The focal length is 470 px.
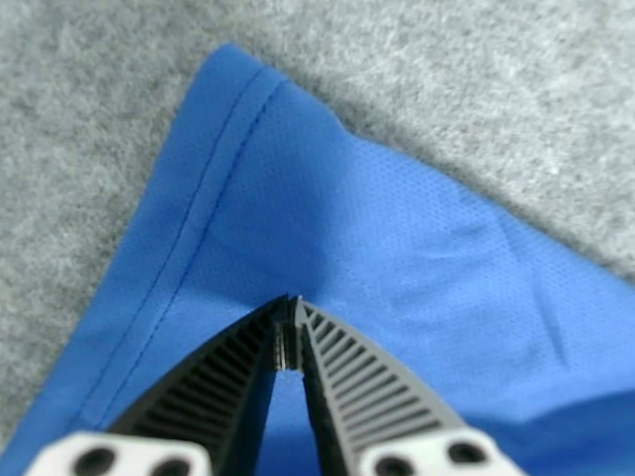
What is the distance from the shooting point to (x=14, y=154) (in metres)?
0.13

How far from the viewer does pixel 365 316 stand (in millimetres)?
138

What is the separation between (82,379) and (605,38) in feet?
0.58

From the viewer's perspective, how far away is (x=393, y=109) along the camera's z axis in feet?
0.43

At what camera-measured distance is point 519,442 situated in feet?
0.46

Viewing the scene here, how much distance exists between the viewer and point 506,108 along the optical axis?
5.17 inches

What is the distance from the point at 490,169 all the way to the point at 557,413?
2.94 inches

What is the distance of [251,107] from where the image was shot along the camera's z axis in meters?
0.12

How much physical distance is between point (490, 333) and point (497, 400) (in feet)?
0.07

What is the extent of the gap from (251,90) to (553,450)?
13.5 cm

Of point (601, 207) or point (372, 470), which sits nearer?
point (372, 470)

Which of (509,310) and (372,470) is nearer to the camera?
(372,470)

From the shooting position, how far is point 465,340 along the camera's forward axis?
0.14m

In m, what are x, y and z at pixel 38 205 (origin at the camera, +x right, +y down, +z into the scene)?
(-0.083, -0.010, 0.137)

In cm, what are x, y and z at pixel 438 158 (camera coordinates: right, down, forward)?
(3.5, -2.3, 13.5)

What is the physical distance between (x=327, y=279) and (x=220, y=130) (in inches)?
2.05

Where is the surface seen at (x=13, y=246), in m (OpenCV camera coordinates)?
(-0.091, 0.003, 0.139)

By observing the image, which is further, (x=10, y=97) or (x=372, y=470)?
(x=10, y=97)

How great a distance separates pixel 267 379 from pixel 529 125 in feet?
0.32

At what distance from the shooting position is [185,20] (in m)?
0.13

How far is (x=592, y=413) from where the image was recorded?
139 millimetres
